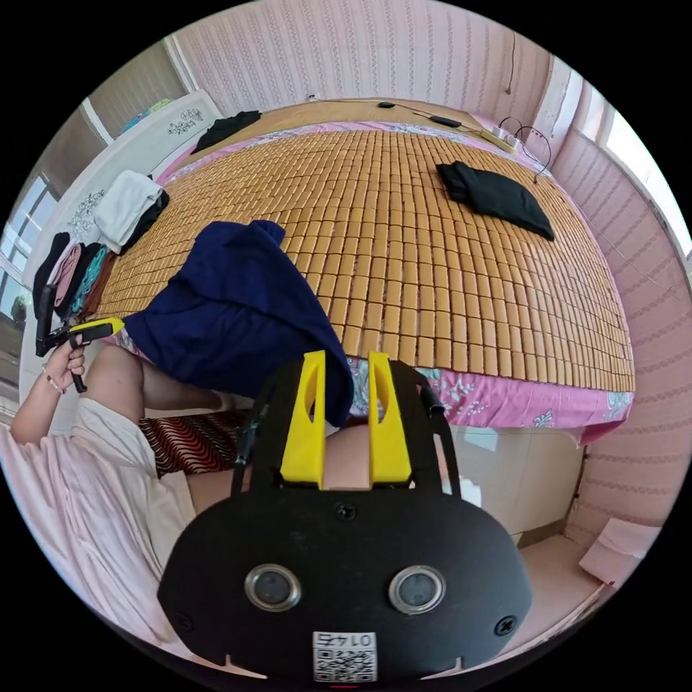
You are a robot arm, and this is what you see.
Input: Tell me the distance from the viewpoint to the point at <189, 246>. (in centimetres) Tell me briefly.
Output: It's roughly 35.0 centimeters from the lens.
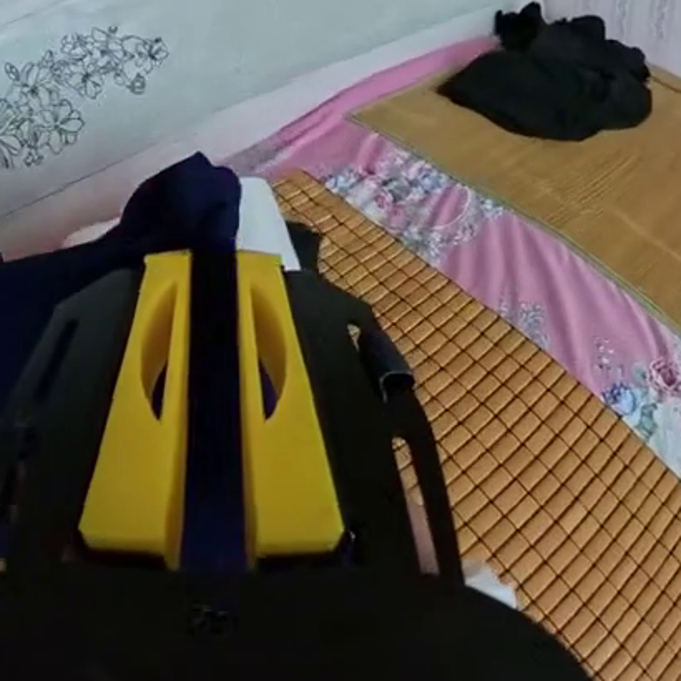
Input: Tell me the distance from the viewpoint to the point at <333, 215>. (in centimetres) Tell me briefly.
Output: It's roughly 76.7 centimeters from the lens.
